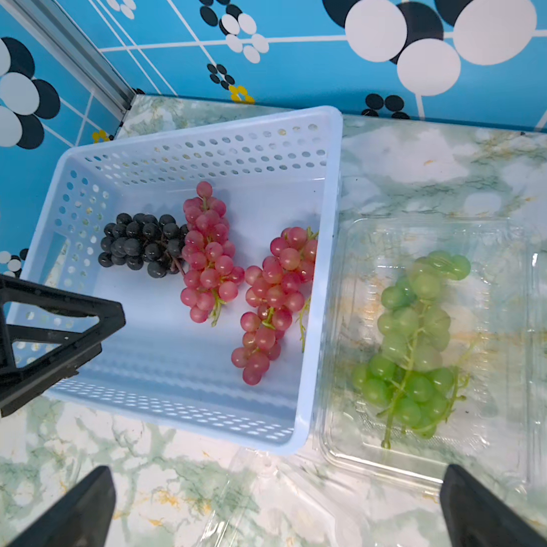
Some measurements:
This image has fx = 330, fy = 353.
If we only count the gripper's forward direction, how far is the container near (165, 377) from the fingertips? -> Approx. 0.216 m.
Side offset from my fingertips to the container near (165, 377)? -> Approximately 0.111 m to the left.
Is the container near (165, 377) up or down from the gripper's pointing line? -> Move down.
